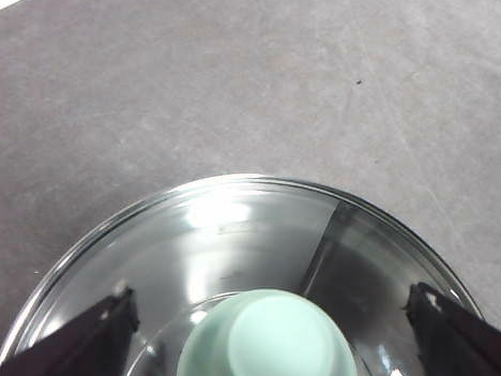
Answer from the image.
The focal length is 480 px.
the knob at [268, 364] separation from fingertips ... 16 millimeters
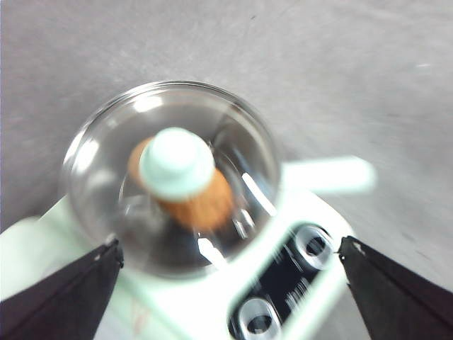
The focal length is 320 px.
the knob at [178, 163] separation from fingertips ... 92 millimeters
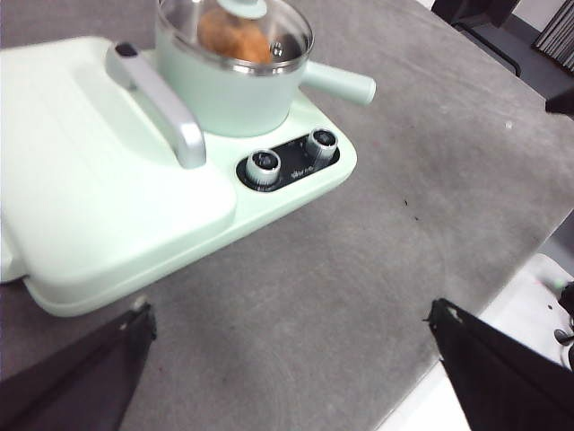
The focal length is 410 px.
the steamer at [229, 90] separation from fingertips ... 301 millimeters
